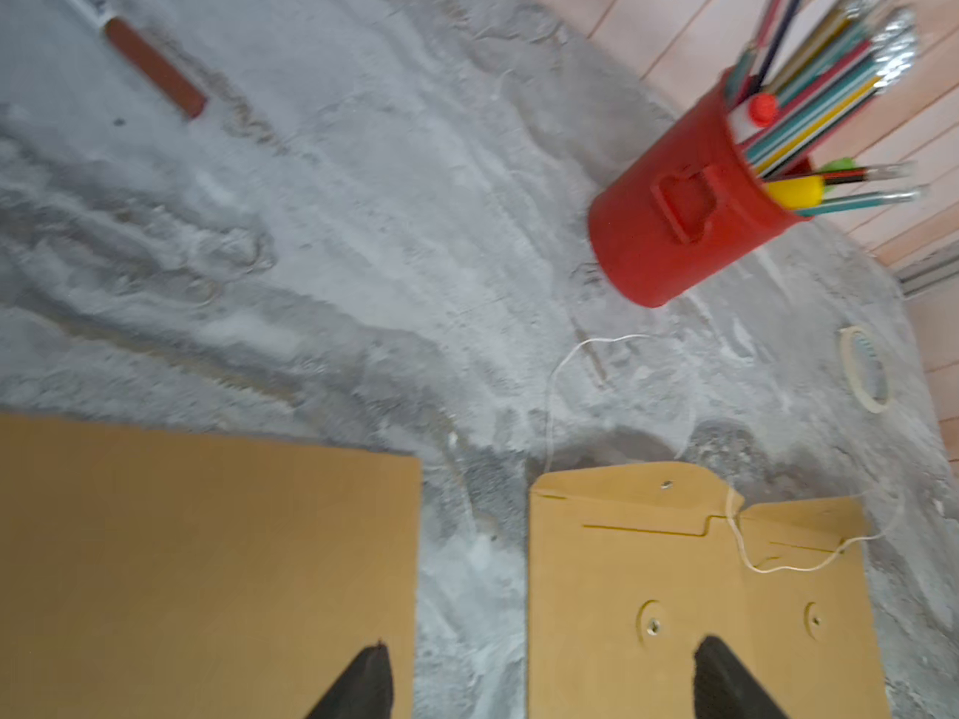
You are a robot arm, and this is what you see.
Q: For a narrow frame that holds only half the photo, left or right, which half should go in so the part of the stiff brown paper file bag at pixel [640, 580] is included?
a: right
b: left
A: a
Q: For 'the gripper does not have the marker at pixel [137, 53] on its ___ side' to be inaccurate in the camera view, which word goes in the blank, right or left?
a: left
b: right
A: a
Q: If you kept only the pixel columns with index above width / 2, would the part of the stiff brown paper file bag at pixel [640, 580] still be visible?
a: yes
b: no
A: a
